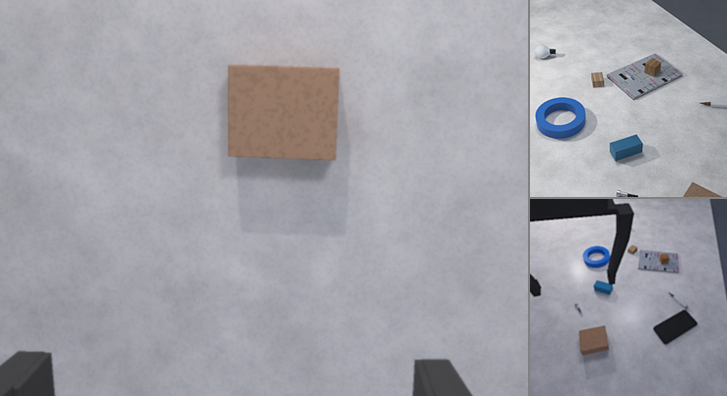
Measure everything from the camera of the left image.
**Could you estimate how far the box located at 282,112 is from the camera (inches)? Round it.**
17 inches

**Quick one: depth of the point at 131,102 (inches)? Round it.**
19 inches

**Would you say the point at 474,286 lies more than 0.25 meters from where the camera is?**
yes

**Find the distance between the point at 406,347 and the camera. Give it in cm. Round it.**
49 centimeters

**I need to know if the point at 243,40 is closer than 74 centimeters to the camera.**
yes

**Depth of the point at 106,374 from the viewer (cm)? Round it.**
53 centimeters

